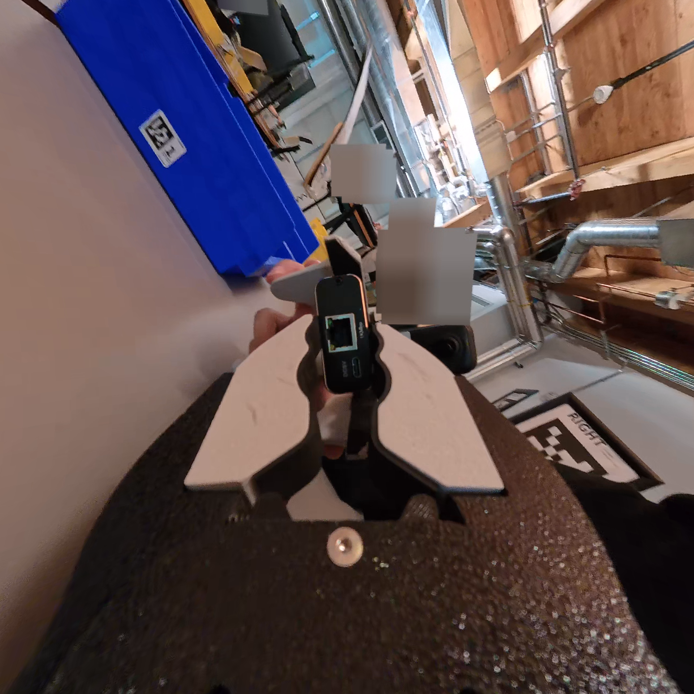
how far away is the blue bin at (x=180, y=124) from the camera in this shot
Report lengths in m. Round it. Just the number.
0.28
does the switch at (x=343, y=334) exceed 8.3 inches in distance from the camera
no
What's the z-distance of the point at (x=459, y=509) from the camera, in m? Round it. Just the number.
0.06
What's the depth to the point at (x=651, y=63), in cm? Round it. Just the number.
208
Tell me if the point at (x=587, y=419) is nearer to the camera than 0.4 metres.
no
